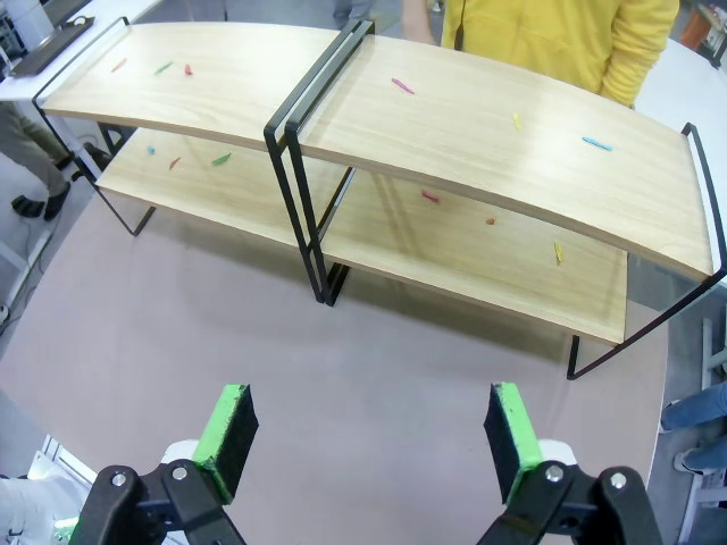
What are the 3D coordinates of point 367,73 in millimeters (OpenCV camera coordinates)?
(3, -208, 375)

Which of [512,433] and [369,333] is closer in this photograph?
[512,433]

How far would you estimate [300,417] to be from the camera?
0.561 m

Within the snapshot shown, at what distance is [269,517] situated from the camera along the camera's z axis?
0.497m

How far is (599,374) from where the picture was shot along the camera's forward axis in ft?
1.857

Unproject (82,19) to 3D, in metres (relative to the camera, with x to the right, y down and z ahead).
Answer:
(-1.300, -1.203, 1.279)

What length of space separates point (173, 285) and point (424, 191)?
1.471ft

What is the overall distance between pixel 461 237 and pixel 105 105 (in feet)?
1.533

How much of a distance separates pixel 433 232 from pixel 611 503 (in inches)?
17.52

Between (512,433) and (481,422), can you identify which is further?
(481,422)

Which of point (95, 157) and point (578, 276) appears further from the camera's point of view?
point (95, 157)

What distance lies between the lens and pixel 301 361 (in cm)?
59.7

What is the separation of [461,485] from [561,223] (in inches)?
15.38

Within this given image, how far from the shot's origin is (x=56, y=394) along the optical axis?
57.2 centimetres

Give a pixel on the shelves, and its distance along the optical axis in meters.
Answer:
(453, 126), 0.339 meters

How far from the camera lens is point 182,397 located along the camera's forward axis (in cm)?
57.4

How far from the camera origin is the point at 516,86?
14.41 inches

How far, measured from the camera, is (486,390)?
0.568m
